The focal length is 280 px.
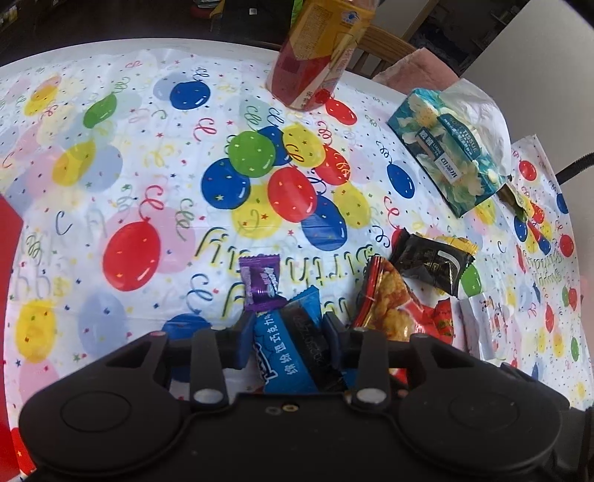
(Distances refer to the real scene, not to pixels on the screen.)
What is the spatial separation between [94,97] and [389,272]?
0.325 metres

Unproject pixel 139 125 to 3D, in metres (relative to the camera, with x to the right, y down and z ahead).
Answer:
(-0.137, -0.115, 0.203)

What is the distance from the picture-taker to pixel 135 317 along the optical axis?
152 millimetres

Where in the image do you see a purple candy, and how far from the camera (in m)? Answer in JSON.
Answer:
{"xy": [260, 284], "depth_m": 0.189}

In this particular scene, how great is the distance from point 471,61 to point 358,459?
3.348 metres

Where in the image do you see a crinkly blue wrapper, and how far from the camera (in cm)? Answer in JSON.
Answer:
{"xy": [288, 349], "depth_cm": 13.0}

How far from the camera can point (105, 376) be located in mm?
57

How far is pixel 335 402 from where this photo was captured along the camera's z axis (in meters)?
0.058

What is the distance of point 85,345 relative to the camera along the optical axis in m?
0.133

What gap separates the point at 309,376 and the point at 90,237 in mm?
170

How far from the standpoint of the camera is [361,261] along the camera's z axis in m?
0.225

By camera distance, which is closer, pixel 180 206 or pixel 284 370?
pixel 284 370

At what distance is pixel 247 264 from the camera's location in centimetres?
19.2

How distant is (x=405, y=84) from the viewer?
1.859 ft

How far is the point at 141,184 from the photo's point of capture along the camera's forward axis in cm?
18.6

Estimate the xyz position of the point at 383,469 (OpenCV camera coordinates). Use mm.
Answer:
(17, 41, 38)

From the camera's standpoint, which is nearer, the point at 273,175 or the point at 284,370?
the point at 284,370

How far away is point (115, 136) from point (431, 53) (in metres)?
0.717

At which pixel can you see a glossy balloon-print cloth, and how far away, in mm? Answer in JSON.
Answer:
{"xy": [123, 167], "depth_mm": 185}

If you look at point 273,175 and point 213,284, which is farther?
point 273,175
